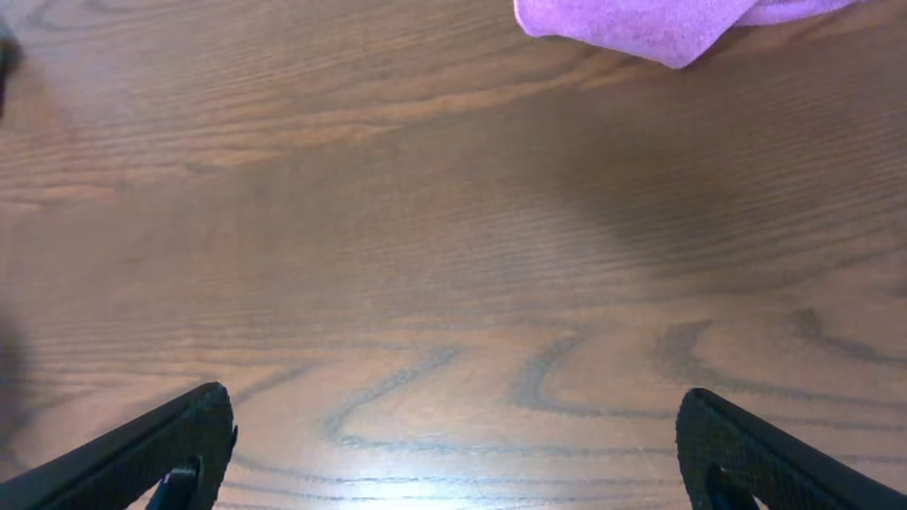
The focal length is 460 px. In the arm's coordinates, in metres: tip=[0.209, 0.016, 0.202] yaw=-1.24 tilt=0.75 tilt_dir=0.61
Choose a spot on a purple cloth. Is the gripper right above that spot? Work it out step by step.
Purple cloth: at (662, 30)
Where the gripper would land: (531, 398)
Offset right in the picture: about 0.095 m
Offset up in the picture: about 0.224 m
Picture right, in the arm's axes = (cos(yaw), sin(yaw)) = (cos(-1.24), sin(-1.24)) = (0.325, -0.946)
Picture up, in the arm's axes = (-sin(yaw), cos(yaw)) = (0.946, 0.325)
Move = offset right * picture right + offset up * picture up = 0.095 * (0.325, -0.946) + 0.224 * (0.946, 0.325) = (0.243, -0.017) m
New position = tip + move = (0.209, 0.016) + (0.243, -0.017) = (0.452, -0.001) m
Length of the move = sqrt(0.243^2 + (-0.017)^2) = 0.244 m
Lined up (within 0.02 m)? 0.244 >= 0.02, so no
